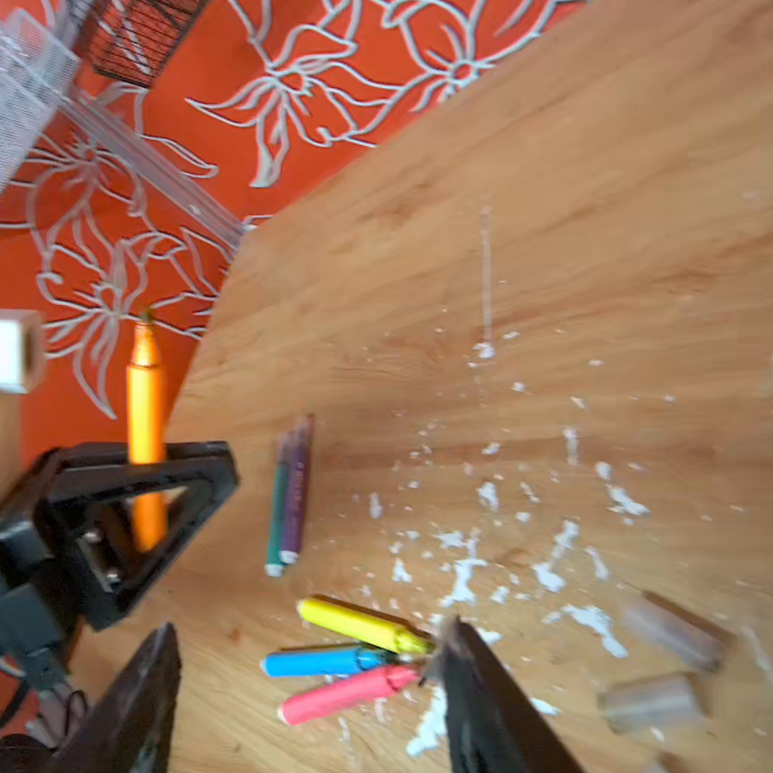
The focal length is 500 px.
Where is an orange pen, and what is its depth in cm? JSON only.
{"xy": [145, 365], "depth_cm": 22.6}
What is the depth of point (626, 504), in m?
0.263
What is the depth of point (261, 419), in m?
0.586
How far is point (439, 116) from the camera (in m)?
0.612
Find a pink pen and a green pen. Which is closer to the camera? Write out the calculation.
Pink pen: pixel (376, 684), depth: about 30.9 cm
Green pen: pixel (280, 471), depth: about 48.5 cm
Compare the depths: 30.9 < 48.5
Answer: pink pen
